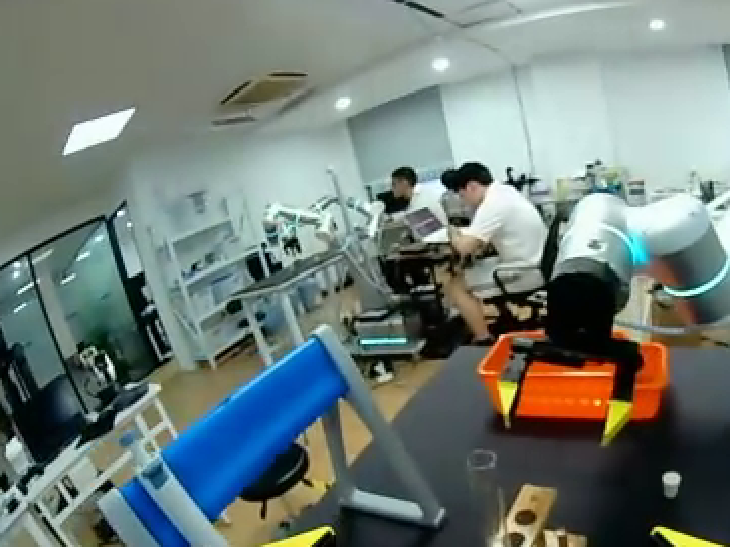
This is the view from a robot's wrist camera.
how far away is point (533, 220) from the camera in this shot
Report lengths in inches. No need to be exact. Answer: Point (533, 220) sits about 92 inches away.
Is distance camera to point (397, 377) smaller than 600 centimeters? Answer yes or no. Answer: Yes
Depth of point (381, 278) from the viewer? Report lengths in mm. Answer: 3302 millimeters.
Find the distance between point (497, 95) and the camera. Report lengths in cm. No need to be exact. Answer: 515 centimeters from the camera.
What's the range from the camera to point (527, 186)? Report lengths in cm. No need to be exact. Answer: The camera is 464 centimeters from point (527, 186).
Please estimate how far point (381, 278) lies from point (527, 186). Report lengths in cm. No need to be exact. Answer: ~241 centimeters
